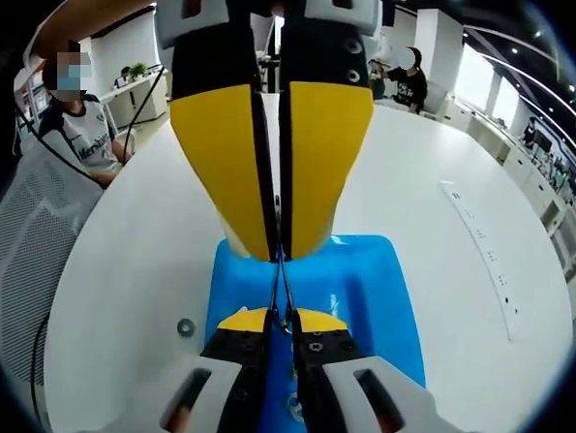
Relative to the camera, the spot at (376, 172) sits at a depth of 288 mm.
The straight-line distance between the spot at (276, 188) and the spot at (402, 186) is 187 mm.
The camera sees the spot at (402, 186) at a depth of 271 mm.
